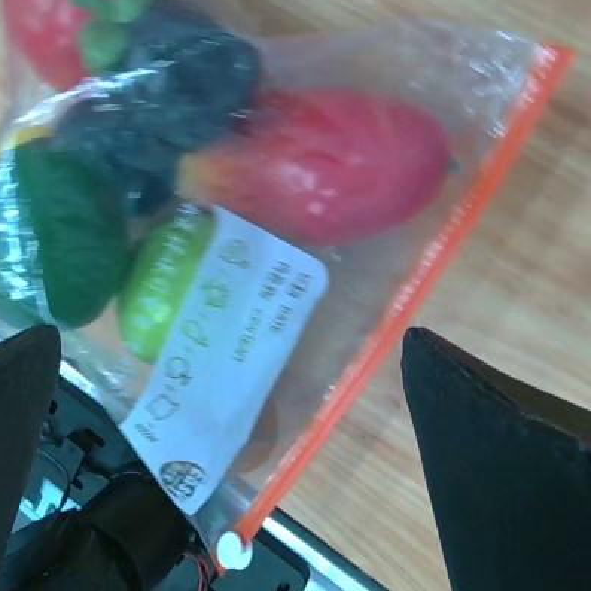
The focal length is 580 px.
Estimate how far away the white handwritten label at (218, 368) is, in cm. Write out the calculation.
Real size ≈ 5.0 cm
Opposite edges: (166, 341), (268, 394)
Apparent size = sqrt((268 - 166)^2 + (394 - 341)^2) = 115 px
Distance = focal length * real size / apparent size = 580 * 5.0 / 115 = 25.2 cm
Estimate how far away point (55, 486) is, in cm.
39.5
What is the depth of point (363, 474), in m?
0.314
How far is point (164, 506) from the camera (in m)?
0.330
